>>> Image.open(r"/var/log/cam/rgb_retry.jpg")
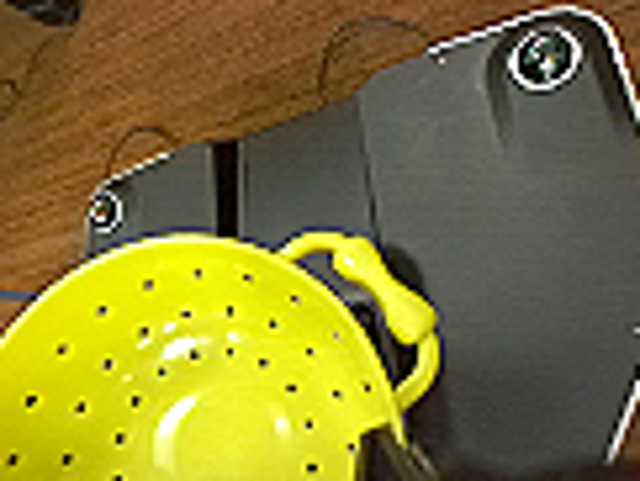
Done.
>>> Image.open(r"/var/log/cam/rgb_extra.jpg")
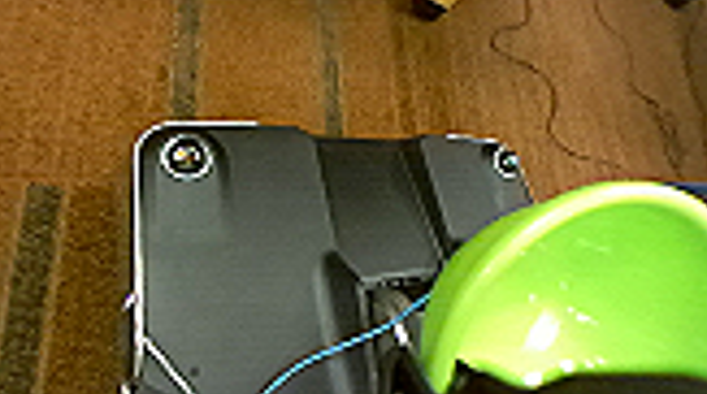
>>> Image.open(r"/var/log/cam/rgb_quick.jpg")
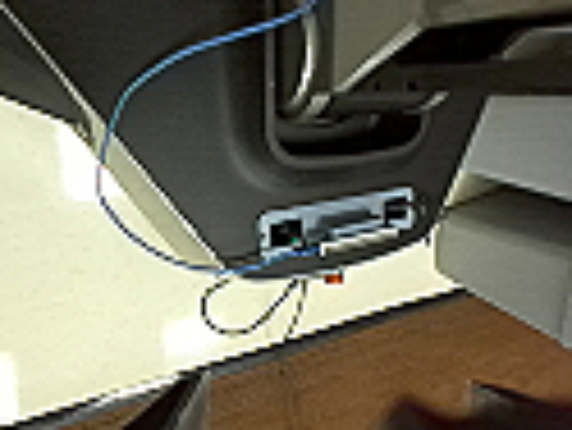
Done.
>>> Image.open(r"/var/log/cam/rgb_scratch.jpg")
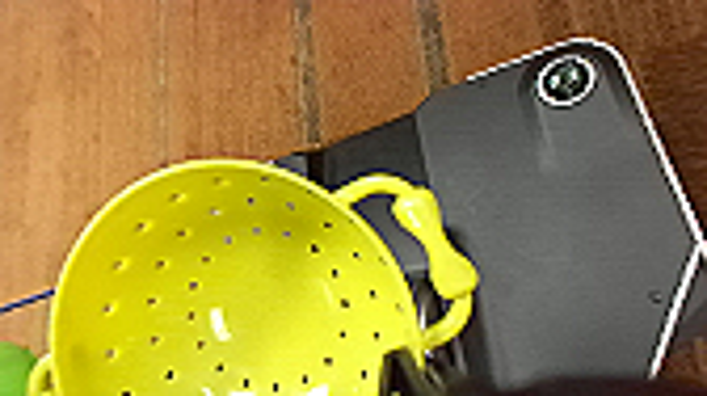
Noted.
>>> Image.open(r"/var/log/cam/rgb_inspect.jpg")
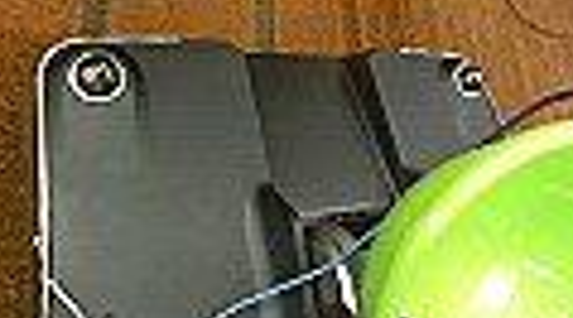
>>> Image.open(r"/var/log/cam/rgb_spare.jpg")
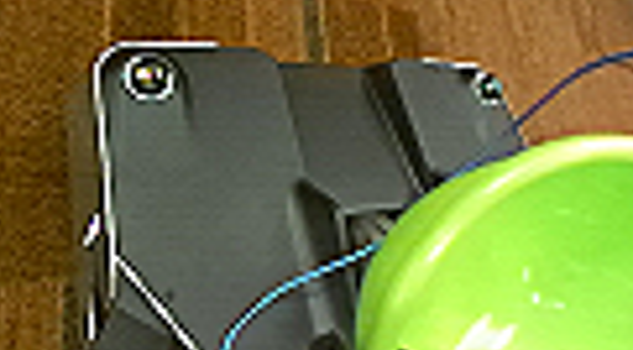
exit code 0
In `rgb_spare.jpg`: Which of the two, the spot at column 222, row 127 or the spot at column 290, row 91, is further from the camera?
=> The spot at column 290, row 91, I'd say.
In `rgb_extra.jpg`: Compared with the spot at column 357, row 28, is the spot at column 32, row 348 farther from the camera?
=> no
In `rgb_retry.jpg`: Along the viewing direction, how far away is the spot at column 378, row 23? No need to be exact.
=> 75 centimetres.
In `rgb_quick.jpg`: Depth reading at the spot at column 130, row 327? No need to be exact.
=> Roughly 78 centimetres from the viewpoint.
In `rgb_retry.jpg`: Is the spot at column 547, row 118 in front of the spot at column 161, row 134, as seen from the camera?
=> yes
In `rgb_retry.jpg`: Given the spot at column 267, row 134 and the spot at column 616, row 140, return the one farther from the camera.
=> The spot at column 267, row 134.
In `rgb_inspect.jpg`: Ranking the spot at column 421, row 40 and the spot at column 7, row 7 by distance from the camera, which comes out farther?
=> I think the spot at column 421, row 40.
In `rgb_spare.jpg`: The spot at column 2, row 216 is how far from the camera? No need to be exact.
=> It's about 64 centimetres away.
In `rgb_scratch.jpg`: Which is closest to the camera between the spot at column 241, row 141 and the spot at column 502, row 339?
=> The spot at column 502, row 339, it seems.
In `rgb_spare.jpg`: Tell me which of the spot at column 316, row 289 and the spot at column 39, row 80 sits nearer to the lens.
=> The spot at column 316, row 289, I think.
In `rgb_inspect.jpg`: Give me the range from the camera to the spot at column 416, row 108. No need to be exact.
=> 63 centimetres or so.
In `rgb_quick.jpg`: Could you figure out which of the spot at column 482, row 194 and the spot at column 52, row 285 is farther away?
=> The spot at column 482, row 194, by depth.
